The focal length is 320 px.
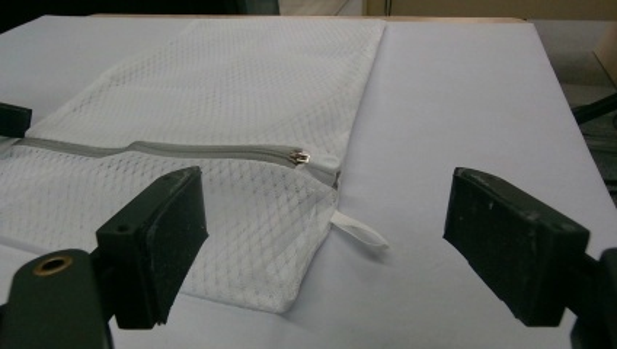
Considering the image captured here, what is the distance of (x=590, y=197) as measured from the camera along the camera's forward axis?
17.8 cm

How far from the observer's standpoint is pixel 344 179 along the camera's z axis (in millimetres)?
206

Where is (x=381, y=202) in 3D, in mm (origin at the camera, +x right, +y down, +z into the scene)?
(44, 17, 188)

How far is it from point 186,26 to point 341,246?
441mm

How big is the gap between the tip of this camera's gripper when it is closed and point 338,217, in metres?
0.072

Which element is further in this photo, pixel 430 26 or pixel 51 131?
pixel 430 26

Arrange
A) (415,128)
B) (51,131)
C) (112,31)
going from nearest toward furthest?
(415,128), (51,131), (112,31)

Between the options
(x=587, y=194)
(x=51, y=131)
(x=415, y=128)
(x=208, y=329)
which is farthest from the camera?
(x=51, y=131)

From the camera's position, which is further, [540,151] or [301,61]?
[301,61]

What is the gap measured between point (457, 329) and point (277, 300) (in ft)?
0.262

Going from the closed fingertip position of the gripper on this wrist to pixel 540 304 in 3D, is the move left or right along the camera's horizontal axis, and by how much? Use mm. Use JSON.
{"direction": "right", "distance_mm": 42}

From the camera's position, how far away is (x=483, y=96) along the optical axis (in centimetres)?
26.0

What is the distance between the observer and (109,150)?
0.253 meters

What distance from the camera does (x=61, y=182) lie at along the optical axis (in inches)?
9.05

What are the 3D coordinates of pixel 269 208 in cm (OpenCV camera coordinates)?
(-2.3, 2.1, 19.2)

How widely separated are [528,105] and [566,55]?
1.813 m

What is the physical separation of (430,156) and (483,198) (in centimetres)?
13.7

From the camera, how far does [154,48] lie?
0.417 metres

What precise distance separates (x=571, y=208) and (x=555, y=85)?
14.7cm

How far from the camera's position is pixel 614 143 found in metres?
1.154

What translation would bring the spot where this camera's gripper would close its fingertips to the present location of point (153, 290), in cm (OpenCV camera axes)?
(-4.3, 1.9, -4.3)

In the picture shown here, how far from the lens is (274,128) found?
25.6 cm

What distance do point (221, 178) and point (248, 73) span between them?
16.8cm

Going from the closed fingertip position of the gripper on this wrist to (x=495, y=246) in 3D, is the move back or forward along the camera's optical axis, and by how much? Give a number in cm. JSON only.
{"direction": "back", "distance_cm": 3.3}

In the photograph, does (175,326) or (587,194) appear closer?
(175,326)

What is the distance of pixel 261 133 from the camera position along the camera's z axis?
25.4 cm

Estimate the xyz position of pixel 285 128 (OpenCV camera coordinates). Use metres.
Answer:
(-0.018, -0.036, 0.254)
